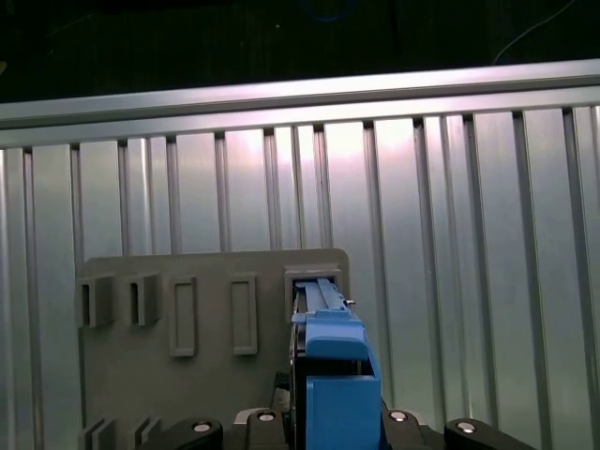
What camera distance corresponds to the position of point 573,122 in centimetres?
29.2

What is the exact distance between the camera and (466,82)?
0.290 metres

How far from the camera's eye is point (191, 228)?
0.292 m

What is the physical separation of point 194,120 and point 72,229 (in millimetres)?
131

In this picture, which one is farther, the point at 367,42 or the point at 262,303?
the point at 367,42

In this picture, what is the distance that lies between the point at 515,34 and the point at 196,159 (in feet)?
3.909

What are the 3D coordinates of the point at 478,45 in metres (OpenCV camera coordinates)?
(0.527, -0.544, 1.085)

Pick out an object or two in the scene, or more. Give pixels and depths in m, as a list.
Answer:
- holder (206, 375): 0.279 m
- disk (327, 347): 0.106 m

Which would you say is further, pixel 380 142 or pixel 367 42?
pixel 367 42

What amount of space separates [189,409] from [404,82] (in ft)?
0.989

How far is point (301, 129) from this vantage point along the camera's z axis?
292 mm

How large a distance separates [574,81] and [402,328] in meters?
0.238

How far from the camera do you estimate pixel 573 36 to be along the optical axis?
3.562 feet

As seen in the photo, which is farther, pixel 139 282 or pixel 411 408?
pixel 411 408

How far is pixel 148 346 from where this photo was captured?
28.1 centimetres

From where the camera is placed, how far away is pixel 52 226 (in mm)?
295

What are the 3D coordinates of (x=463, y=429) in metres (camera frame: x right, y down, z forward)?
(0.046, 0.056, 0.103)

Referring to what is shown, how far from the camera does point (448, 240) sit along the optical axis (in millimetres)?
290
